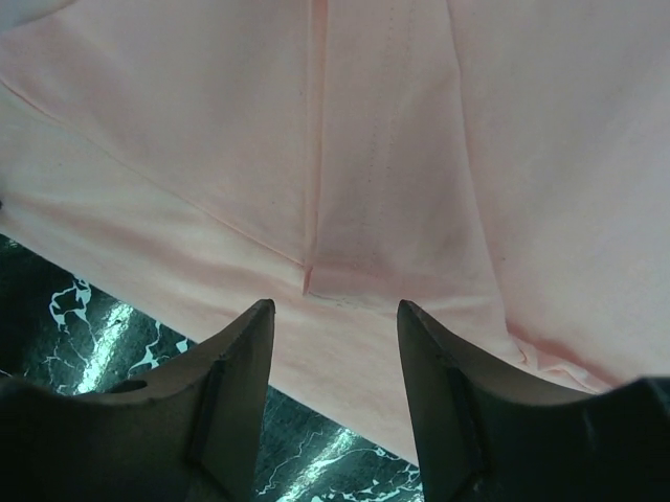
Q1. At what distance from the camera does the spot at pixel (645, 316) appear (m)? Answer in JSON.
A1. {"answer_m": 0.182}

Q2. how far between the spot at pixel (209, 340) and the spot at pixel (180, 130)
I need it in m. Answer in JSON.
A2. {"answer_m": 0.091}

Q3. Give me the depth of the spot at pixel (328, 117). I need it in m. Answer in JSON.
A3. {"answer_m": 0.152}

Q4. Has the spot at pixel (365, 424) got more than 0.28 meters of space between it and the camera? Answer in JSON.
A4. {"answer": false}

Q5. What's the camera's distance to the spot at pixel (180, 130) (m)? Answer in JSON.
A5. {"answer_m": 0.155}

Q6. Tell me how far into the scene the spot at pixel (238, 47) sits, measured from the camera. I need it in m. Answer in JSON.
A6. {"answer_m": 0.143}

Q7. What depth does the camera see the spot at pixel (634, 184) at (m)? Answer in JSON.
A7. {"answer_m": 0.157}

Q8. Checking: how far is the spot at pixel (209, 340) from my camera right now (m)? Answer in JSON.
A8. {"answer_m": 0.103}

